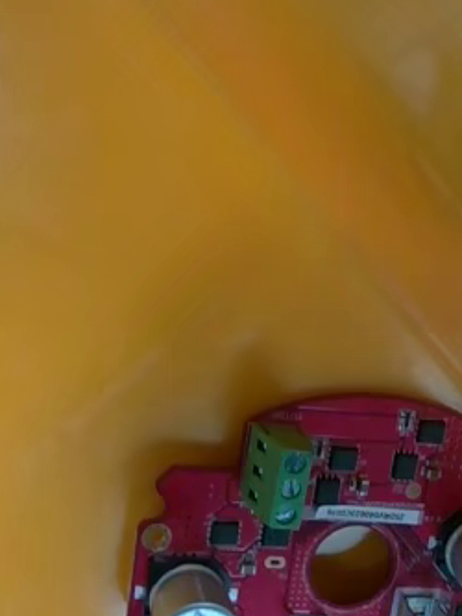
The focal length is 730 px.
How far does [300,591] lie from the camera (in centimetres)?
15.1

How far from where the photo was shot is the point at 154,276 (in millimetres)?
133

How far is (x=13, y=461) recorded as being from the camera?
140mm

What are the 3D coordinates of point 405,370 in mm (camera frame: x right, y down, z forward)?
(35, 13, 149)

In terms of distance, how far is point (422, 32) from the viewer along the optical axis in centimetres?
12.6

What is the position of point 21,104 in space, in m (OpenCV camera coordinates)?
(-0.035, -0.034, 0.120)

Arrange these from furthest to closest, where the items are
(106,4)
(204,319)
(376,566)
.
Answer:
(376,566)
(204,319)
(106,4)

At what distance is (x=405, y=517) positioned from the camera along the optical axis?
0.152m

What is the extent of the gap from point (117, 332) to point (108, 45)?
51 mm

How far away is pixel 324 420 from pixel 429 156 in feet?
0.176

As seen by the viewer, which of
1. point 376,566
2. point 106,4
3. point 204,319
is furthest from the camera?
point 376,566

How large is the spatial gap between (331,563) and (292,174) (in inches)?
3.25

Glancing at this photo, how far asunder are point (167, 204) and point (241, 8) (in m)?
0.035

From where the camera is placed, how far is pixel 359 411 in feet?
0.480

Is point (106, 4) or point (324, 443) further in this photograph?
point (324, 443)

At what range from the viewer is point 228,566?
14.7 centimetres

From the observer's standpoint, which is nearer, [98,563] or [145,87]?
[145,87]

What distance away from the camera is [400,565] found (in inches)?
6.12

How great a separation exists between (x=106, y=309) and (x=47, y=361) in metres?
0.015

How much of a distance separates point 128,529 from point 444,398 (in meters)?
0.071

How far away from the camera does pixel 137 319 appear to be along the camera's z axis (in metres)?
0.135

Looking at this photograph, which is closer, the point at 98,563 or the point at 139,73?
the point at 139,73

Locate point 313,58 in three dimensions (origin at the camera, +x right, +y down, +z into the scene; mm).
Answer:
(14, -42, 125)
